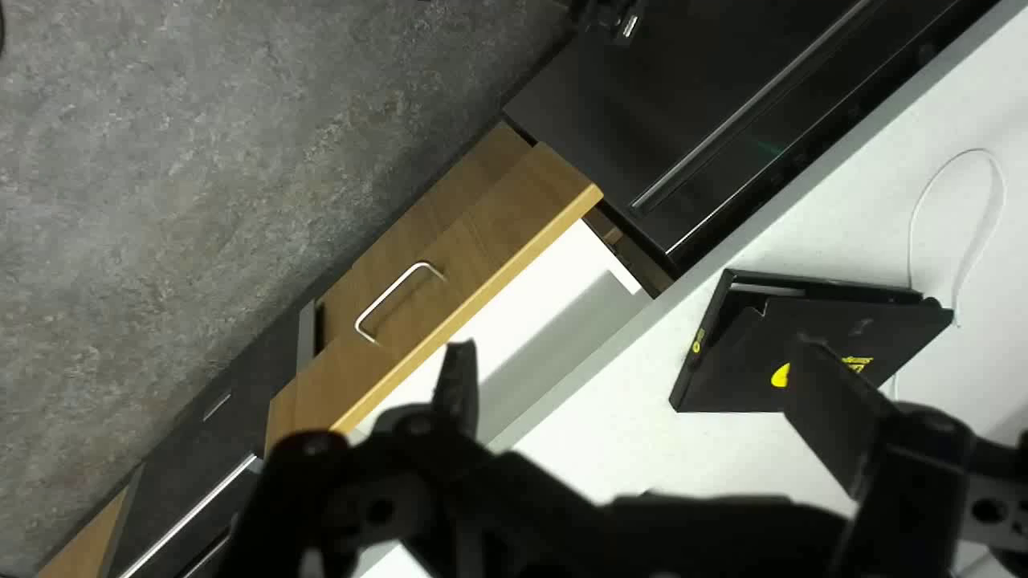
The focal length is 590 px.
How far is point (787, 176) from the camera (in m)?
0.594
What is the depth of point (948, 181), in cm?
59.4
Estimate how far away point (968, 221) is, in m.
0.632
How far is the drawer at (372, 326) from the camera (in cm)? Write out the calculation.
True size ≈ 44.4 cm
Endpoints: (267, 426), (556, 155)
Apparent size = sqrt((556 - 267)^2 + (426 - 155)^2) = 396 px
Distance = focal length * true size / apparent size = 590 * 44.4 / 396 = 66.2 cm
